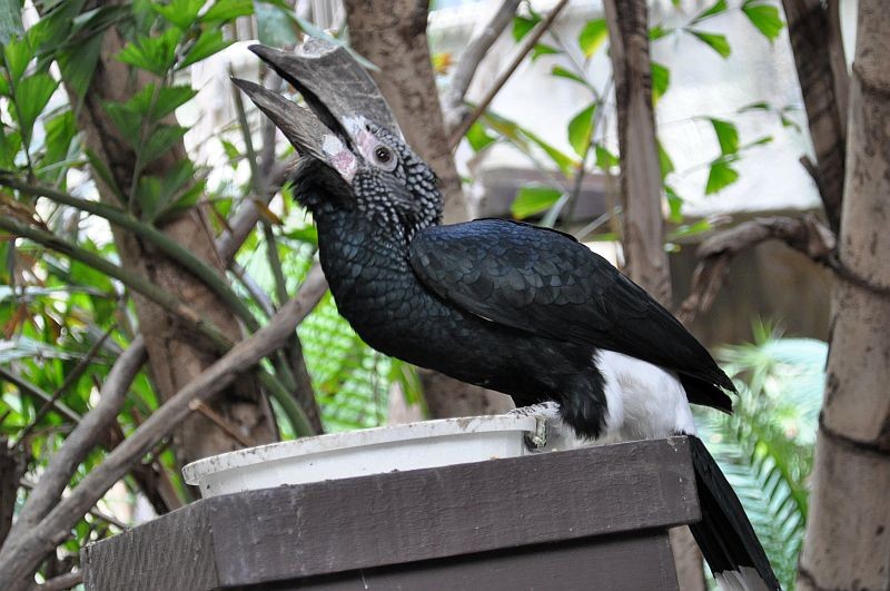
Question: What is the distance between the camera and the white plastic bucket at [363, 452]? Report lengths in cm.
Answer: It's 145.2 cm away.

